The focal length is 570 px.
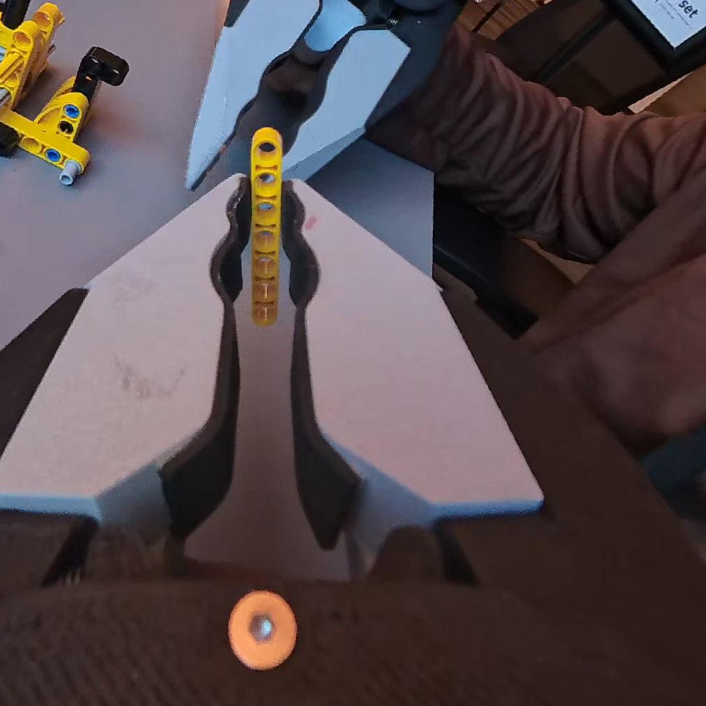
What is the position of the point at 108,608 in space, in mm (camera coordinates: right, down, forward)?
(-23, 22, 54)

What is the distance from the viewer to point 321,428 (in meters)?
0.076

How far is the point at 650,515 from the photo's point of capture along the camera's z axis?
2.90 inches

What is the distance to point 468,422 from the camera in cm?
7.9

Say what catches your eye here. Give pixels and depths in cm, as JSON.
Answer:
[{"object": "part-built yellow model", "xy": [17, 88], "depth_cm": 16.8}]

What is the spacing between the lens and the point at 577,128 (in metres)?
0.422

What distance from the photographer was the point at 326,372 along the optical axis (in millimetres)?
83

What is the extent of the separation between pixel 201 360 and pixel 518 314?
0.436m

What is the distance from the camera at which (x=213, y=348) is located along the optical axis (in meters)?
0.083

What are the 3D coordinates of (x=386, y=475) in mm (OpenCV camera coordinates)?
(3, 13, 72)

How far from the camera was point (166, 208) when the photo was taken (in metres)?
0.213

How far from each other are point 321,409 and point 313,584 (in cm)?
2.4

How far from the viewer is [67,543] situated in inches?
2.43
